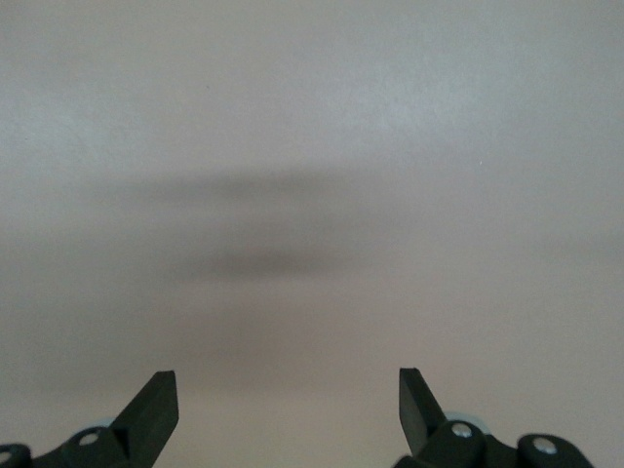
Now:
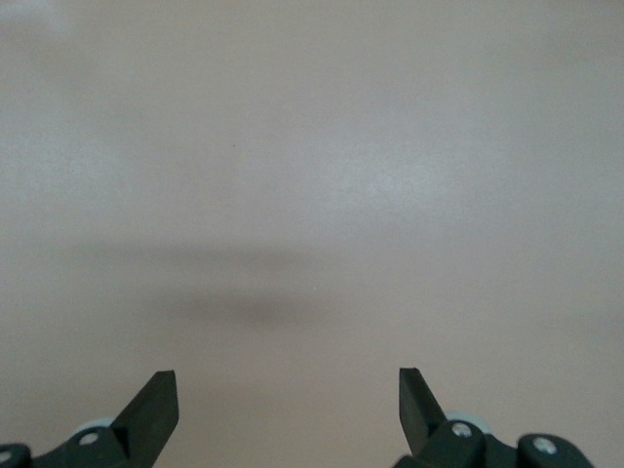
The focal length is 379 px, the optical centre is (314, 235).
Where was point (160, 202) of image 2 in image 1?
[132, 167]
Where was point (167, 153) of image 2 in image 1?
[130, 107]
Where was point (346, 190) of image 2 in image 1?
[352, 130]
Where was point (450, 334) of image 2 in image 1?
[488, 292]
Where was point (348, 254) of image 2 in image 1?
[360, 209]
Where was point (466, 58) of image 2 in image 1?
out of view
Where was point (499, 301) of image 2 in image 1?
[548, 250]
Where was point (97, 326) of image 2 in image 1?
[91, 310]
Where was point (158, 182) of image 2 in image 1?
[126, 144]
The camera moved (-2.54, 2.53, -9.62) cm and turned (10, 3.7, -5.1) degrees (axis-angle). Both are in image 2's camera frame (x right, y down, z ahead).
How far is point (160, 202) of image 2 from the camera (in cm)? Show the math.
Match in image 1: (132, 167)
Lens distortion: small
Without the rotation = (132, 167) rotated by (-10, -3.7, 5.1) degrees = (109, 216)
Shift in x = 109 − 160 = -51 px
Pixels from centre = 109 − 314 = -205 px
Depth = (focal length × move right − pixels from centre × move ahead) / shift = (379 × (-2.54) − (-205) × (-9.62)) / (-51) = (-962.66 − 1972.1) / (-51) = -2934.76 / (-51) = 57.5 cm
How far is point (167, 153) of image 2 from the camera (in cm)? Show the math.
Match in image 1: (130, 107)
Lens distortion: small
Without the rotation = (130, 107) rotated by (-10, -3.7, 5.1) degrees = (117, 158)
Shift in x = 117 − 167 = -50 px
Pixels from centre = 117 − 314 = -197 px
Depth = (focal length × move right − pixels from centre × move ahead) / shift = (379 × (-2.54) − (-197) × (-9.62)) / (-50) = (-962.66 − 1895.14) / (-50) = -2857.8 / (-50) = 57.2 cm
